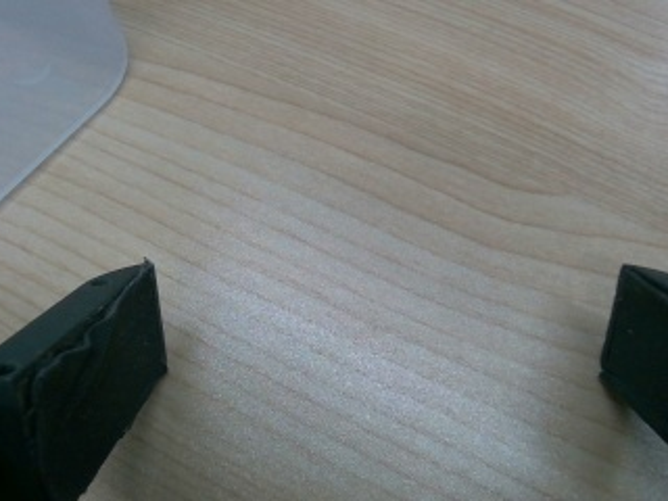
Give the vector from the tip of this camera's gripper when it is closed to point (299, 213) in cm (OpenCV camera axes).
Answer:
(-1.9, -1.6, 0.2)

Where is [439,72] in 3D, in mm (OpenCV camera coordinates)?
(32, -54, 136)

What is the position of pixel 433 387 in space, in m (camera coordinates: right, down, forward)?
(0.021, 0.029, 0.095)

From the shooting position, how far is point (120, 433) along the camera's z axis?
2.80 inches

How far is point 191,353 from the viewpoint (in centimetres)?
9.9

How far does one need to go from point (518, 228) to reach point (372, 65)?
0.218ft

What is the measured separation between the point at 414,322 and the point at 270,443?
40 millimetres

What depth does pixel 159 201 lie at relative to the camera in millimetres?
116

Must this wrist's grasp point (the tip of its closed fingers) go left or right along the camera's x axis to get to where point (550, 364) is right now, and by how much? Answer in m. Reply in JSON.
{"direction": "right", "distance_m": 0.036}

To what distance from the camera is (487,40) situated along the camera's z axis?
0.142 m

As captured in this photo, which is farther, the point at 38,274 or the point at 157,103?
the point at 157,103

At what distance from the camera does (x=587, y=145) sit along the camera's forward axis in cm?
12.3

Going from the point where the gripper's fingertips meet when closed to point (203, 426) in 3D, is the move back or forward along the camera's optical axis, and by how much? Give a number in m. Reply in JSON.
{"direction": "back", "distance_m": 0.020}

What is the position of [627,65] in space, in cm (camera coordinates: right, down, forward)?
(9.0, -5.7, 13.6)

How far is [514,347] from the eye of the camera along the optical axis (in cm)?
9.9

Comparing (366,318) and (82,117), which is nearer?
(366,318)

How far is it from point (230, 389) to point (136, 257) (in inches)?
1.58

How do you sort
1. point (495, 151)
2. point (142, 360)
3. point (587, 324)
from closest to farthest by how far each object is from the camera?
1. point (142, 360)
2. point (587, 324)
3. point (495, 151)

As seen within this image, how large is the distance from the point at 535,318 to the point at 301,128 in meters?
0.078

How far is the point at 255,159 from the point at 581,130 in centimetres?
9.1

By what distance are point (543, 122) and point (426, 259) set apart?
0.186 ft

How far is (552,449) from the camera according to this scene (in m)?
0.090

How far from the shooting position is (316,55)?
5.50 inches

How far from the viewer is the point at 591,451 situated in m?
0.089

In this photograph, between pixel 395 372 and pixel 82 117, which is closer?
pixel 395 372

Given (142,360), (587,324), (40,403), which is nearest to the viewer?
(40,403)

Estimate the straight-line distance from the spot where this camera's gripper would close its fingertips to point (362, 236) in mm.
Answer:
10
